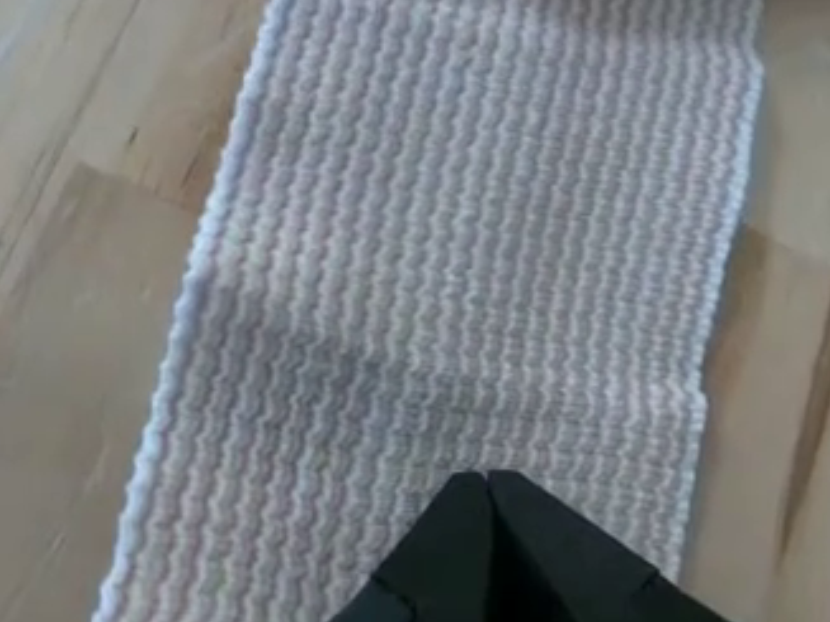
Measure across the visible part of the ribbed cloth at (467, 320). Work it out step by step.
Real size: about 7.4 cm
Edge pixels: (191, 263), (698, 368)
Size in the image = sqrt((698 - 191)^2 + (368 - 263)^2) = 518 px
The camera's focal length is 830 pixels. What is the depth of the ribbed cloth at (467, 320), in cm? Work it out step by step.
Depth = focal length * real size / size in the image = 830 * 7.4 / 518 = 11.9 cm
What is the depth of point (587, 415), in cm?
11.6
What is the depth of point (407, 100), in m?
0.117
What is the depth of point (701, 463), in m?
0.121
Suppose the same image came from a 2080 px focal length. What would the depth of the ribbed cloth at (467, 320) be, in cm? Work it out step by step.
Depth = focal length * real size / size in the image = 2080 * 7.4 / 518 = 29.7 cm
